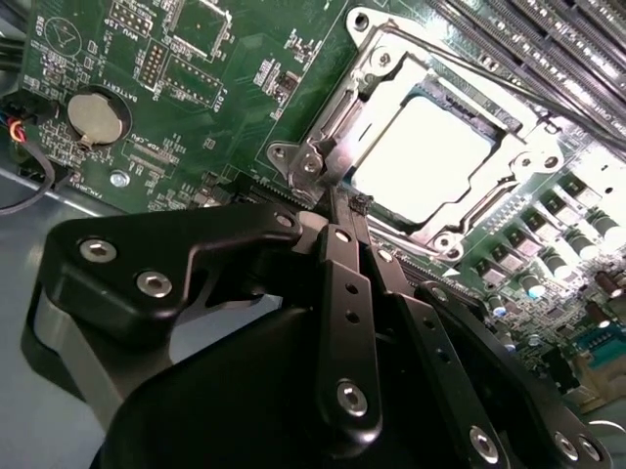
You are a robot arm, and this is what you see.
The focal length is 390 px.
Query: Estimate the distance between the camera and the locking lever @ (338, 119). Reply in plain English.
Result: The locking lever @ (338, 119) lies at roughly 0.141 meters from the camera.
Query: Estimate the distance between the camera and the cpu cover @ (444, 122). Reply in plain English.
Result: The cpu cover @ (444, 122) lies at roughly 0.138 meters from the camera.
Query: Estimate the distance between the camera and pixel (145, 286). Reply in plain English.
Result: Pixel (145, 286) lies at roughly 0.069 meters from the camera.
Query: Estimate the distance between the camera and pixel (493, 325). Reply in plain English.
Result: Pixel (493, 325) lies at roughly 0.205 meters from the camera.
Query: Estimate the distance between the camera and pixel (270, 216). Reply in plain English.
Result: Pixel (270, 216) lies at roughly 0.109 meters from the camera.
